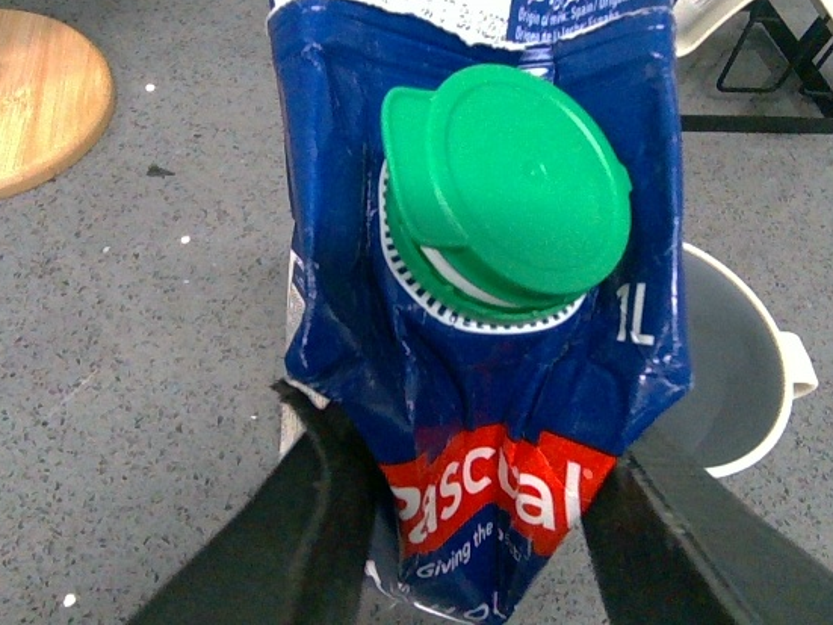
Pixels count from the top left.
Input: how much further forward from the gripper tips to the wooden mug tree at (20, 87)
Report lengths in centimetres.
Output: Around 23.6 cm.
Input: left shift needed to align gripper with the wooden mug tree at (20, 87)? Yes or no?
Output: Yes.
